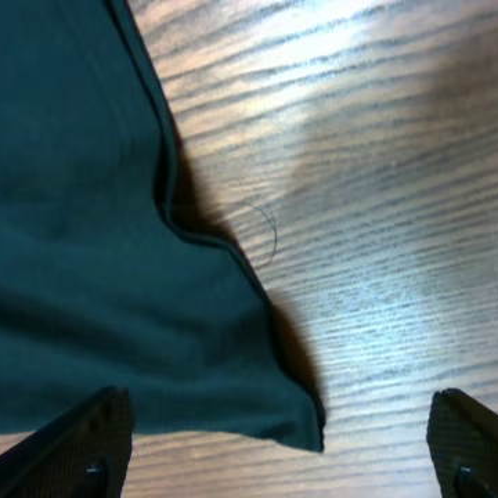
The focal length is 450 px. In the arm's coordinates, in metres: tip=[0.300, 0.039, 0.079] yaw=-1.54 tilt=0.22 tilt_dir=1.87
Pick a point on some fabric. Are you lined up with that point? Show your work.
Fabric: at (32, 295)
Spot straight below the gripper: (328, 233)
Error right in the picture: about -0.146 m
Error up in the picture: about -0.050 m
Picture right, in the arm's axes = (cos(yaw), sin(yaw)) = (cos(-1.54), sin(-1.54)) = (0.031, -1.000)
Picture up, in the arm's axes = (-sin(yaw), cos(yaw)) = (1.000, 0.031)
Move = error right * picture right + error up * picture up = -0.146 * (0.031, -1.000) + (-0.050) * (1.000, 0.031) = (-0.055, 0.144) m
New position = tip + move = (0.300, 0.039) + (-0.055, 0.144) = (0.245, 0.183) m
Length of the move = sqrt((-0.055)^2 + 0.144^2) = 0.154 m
Lined up (within 0.02 m)? 0.154 >= 0.02, so no
